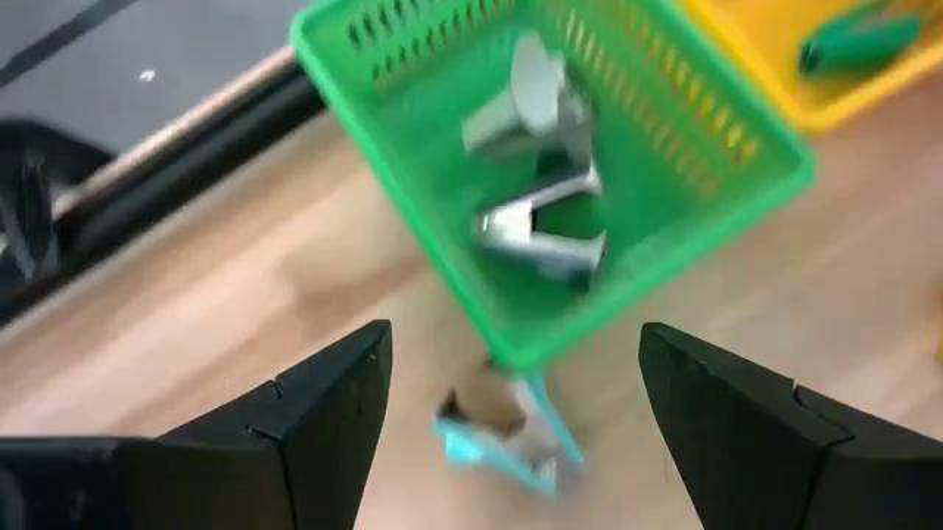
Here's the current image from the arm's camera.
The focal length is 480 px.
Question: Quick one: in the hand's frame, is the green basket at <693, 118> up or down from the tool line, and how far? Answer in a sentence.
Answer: The up/down offset of the green basket at <693, 118> from the tool axis, in gripper coordinates, is 0.048 m up.

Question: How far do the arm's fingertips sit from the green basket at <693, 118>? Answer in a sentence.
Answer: The separation between the fingertips and the green basket at <693, 118> measures 0.118 m.

